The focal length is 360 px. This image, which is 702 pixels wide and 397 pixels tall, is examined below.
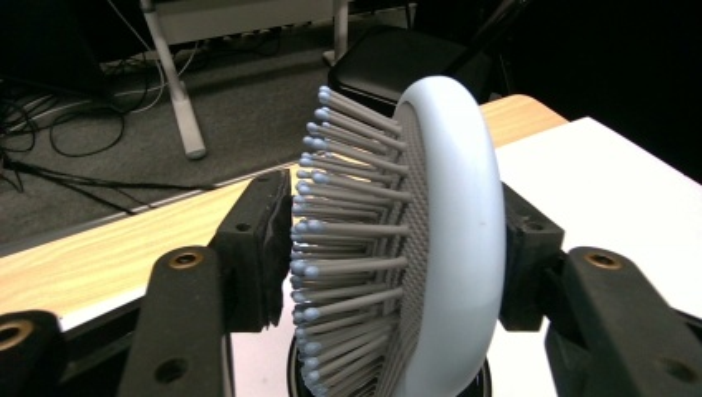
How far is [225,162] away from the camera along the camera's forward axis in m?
1.29

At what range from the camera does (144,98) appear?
1.52 m

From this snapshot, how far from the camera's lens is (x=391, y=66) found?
918 millimetres

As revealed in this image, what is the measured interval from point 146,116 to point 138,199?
0.45 metres

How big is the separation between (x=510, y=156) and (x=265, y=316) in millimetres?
381

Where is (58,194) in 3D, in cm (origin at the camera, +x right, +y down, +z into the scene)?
(-96.2, -1.4, 117.5)

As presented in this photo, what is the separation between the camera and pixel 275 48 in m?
1.84

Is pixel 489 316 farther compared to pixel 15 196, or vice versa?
pixel 15 196

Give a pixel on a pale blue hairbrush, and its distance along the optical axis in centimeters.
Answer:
[447,248], 6.8 centimeters

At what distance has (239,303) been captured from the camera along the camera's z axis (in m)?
0.08

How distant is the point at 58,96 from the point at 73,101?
75 millimetres

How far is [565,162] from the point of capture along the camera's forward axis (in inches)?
15.69

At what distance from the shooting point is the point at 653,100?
30.05 inches

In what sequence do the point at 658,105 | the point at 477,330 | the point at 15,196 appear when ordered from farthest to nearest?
the point at 15,196
the point at 658,105
the point at 477,330

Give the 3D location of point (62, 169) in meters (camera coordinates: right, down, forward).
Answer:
(-1.007, -0.102, 1.243)

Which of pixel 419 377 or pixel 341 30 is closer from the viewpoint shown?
pixel 419 377

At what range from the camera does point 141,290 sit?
11.06 inches

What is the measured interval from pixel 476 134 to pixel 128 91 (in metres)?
1.83
